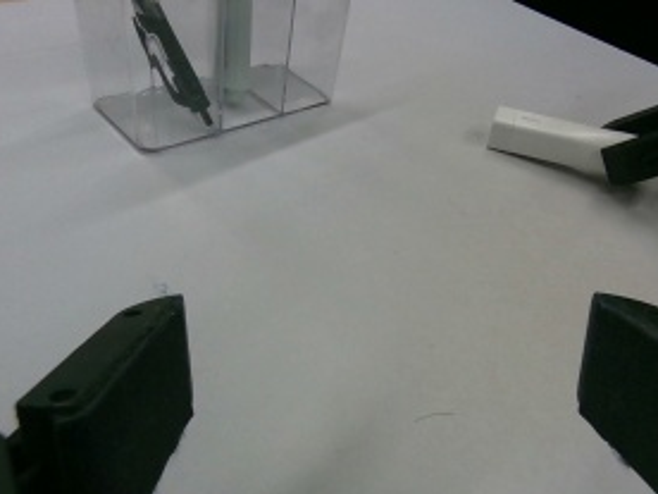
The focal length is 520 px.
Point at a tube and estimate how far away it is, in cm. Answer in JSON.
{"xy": [544, 134], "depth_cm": 30.3}
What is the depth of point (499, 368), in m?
0.199
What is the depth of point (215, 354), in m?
0.180
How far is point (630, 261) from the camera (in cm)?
26.5
